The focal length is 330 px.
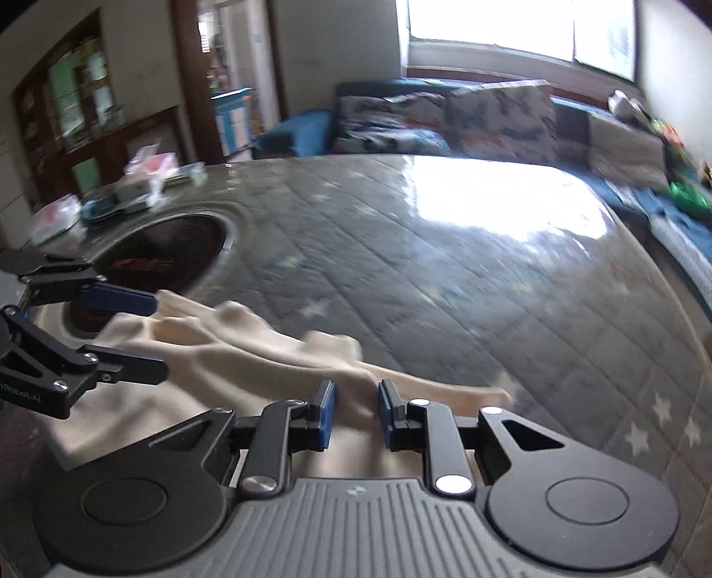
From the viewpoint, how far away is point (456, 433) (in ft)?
0.260

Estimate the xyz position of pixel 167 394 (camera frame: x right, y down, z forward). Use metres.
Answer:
(-0.112, 0.051, 0.168)

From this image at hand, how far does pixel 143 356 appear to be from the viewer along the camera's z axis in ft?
0.523

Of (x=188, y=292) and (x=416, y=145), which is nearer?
(x=188, y=292)

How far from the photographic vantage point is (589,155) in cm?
145.1

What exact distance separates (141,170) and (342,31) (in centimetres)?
179.6

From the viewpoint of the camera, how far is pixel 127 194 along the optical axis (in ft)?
1.551

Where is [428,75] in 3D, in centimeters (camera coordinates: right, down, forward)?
(49.2, -156.9, 179.1)

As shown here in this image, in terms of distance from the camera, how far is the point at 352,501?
0.053 meters

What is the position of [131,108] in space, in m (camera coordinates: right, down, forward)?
(-1.919, -1.710, 1.942)

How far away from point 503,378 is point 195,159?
2816 mm

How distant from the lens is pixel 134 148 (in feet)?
6.658

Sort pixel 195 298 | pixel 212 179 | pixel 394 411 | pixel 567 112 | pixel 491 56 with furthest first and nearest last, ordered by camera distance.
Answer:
pixel 491 56 → pixel 567 112 → pixel 212 179 → pixel 195 298 → pixel 394 411

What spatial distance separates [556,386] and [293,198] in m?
0.369

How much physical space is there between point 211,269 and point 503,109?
71.21 inches

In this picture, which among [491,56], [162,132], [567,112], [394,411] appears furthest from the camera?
[162,132]

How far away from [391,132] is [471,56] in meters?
1.261

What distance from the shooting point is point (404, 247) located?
30.6 centimetres

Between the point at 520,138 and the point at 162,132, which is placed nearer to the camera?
the point at 520,138

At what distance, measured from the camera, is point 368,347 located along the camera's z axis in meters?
0.220

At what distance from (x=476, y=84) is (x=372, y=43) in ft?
2.243

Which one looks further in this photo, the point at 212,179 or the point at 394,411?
the point at 212,179

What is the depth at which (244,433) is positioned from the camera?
0.275 ft
